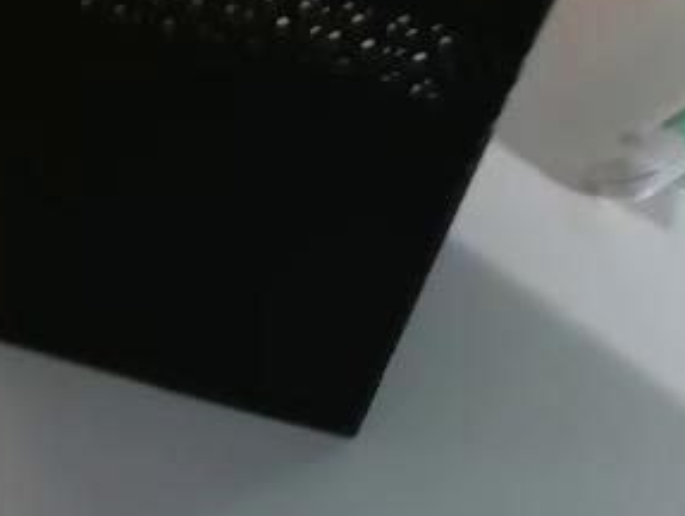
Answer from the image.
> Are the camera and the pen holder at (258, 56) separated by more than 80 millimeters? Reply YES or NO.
YES
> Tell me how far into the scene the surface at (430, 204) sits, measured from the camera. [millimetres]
Roughly 189 millimeters.
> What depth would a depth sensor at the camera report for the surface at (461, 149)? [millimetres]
Estimated at 180 millimeters.
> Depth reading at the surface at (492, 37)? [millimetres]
It's roughly 163 millimeters from the lens.
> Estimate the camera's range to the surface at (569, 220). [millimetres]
Depth: 276 millimeters.
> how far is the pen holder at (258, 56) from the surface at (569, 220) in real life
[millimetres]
It comes to 117 millimeters.
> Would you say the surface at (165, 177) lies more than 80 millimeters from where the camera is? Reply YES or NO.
YES
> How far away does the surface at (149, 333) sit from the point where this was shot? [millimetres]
It's 230 millimeters away.
